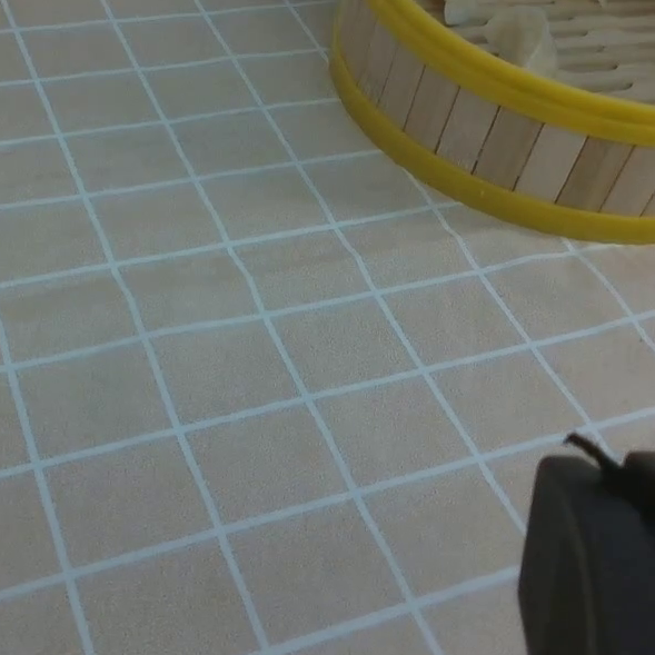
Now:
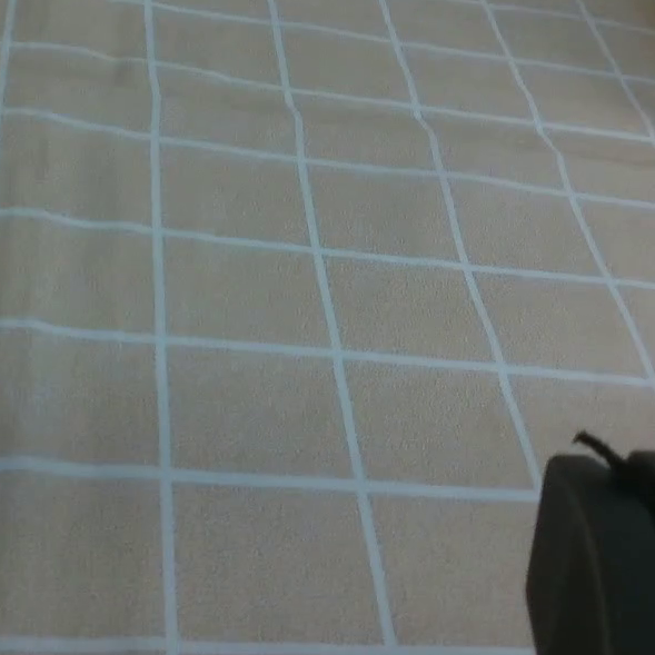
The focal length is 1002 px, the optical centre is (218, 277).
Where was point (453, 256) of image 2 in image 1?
[165, 422]
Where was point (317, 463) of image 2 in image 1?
out of view
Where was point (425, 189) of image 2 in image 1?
[130, 358]
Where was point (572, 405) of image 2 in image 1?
[286, 545]
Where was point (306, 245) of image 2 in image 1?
[25, 462]
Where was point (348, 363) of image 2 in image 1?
[80, 580]
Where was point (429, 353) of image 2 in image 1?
[153, 539]
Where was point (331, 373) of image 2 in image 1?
[65, 598]
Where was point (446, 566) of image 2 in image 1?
out of view
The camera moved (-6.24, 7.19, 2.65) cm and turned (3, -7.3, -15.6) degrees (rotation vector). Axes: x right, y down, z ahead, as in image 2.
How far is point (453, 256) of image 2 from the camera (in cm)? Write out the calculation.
In image 1: (165, 422)
Lens distortion: small
With the camera's turn undone = (165, 422) rotated by (-3, 7.3, 15.6) degrees = (247, 473)
Disparity in y = 473 - 256 = 217 px
Pixels from centre = 473 - 277 = 196 px
Depth = (focal length * move down - pixels from centre * move ahead) / disparity = (1002 * 7.19 - 196 * 2.65) / 217 = (7204.38 - 519.4) / 217 = 6684.98 / 217 = 30.8 cm
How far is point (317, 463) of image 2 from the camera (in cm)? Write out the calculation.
In image 1: out of view, so can't triangulate
Estimated depth ~ 24.3 cm
